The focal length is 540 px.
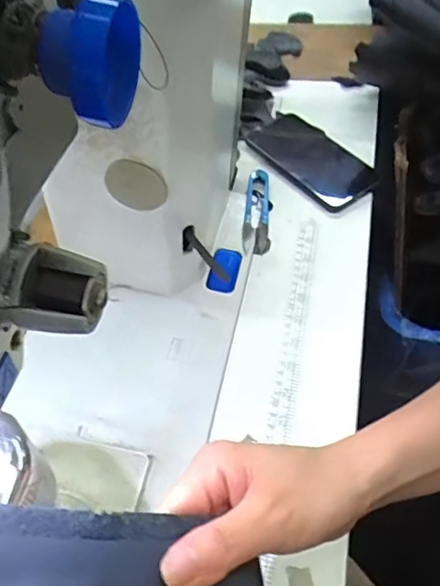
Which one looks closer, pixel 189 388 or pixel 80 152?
pixel 80 152

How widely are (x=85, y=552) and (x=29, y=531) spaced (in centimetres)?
2.4

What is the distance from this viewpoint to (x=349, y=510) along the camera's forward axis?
26.3cm

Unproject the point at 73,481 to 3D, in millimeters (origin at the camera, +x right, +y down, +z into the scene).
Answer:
(-106, 138, 400)

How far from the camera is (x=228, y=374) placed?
46.3 cm

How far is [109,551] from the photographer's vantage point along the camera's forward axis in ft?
0.751

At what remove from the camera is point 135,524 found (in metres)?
0.238

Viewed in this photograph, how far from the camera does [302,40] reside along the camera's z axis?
788 millimetres

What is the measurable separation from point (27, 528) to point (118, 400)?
0.223 meters

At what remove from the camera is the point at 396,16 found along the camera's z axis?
545 mm

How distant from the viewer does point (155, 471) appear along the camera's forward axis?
0.415 meters

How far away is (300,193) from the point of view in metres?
0.590

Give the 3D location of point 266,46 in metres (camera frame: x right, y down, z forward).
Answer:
(0.067, -0.351, 0.759)

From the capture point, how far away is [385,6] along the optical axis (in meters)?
0.542

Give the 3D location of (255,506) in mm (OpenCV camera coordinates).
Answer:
(16, 97, 246)

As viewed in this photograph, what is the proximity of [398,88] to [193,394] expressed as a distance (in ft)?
1.542

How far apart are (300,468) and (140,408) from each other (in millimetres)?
210

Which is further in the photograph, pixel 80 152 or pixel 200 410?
pixel 200 410

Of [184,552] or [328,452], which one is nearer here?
[184,552]

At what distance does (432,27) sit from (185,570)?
0.554 m

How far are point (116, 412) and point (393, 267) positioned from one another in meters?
0.417

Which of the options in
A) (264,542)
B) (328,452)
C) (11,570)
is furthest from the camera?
(328,452)

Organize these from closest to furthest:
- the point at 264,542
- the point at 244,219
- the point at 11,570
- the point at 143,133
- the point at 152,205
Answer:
the point at 11,570, the point at 264,542, the point at 143,133, the point at 152,205, the point at 244,219
